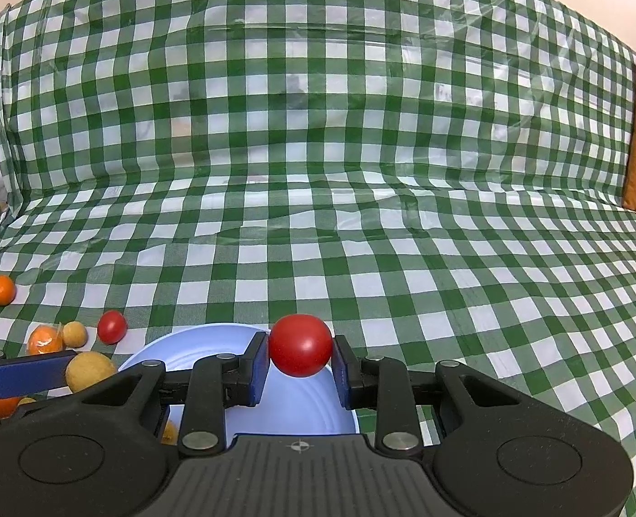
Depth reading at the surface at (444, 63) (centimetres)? 47.7
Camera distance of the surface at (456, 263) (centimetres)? 40.2
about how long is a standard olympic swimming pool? an olympic pool is 50 metres long.
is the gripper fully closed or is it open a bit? open a bit, around something
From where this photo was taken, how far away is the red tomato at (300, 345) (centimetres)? 12.5
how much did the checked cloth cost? can't tell from the photo
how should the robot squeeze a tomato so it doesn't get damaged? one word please gently
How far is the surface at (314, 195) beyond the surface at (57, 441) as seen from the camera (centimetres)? 43.9
